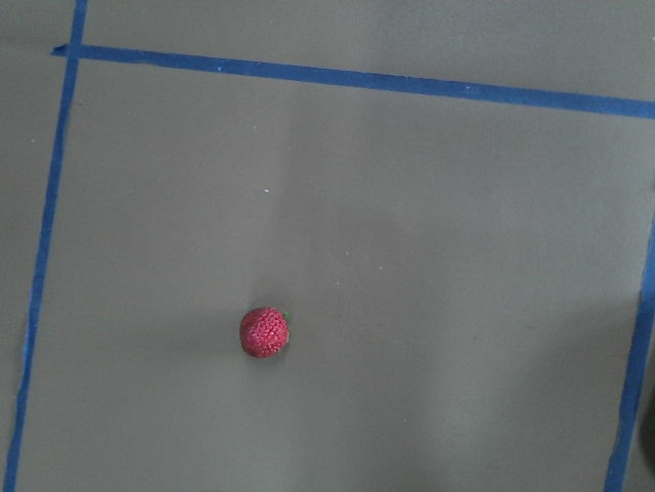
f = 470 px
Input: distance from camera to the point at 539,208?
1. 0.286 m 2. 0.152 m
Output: 1. 0.286 m
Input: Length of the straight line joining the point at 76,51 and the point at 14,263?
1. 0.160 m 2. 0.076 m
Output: 1. 0.160 m
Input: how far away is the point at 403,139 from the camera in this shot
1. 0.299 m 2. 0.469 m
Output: 1. 0.299 m
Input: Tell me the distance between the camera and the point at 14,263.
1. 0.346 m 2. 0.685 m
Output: 1. 0.346 m
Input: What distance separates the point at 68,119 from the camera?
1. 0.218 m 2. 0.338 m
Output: 2. 0.338 m
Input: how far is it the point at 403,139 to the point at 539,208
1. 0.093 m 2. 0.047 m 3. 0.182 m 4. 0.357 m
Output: 1. 0.093 m
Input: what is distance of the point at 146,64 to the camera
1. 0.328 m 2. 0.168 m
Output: 1. 0.328 m
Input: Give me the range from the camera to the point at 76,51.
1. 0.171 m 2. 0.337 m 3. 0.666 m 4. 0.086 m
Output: 2. 0.337 m
